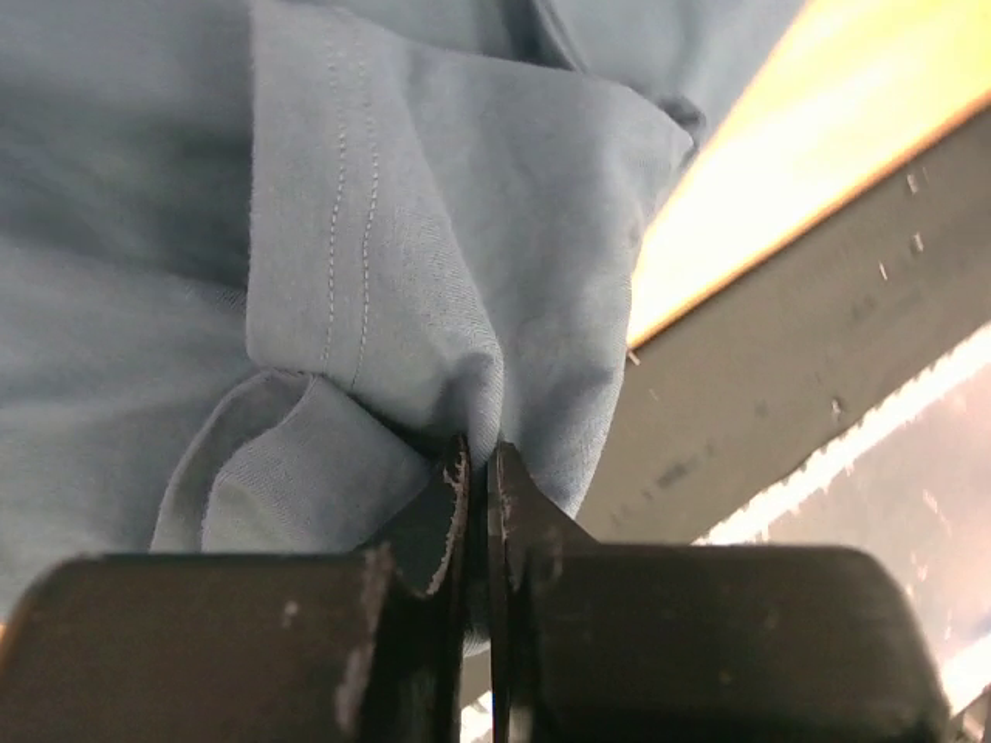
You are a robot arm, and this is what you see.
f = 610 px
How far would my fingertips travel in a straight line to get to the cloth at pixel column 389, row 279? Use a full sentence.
The distance from the fingertips to the cloth at pixel column 389, row 279 is 5 centimetres.
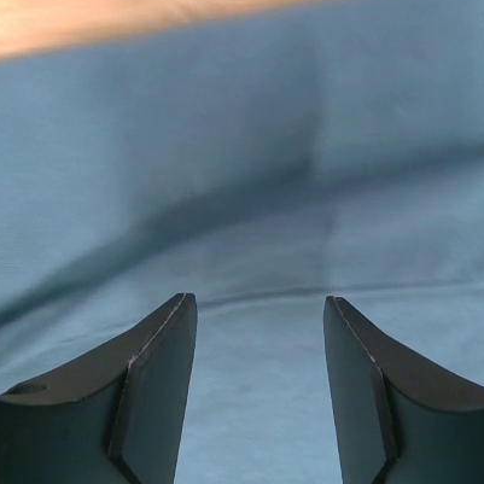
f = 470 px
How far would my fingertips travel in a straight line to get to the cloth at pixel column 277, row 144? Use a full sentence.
The distance from the fingertips to the cloth at pixel column 277, row 144 is 5 centimetres.
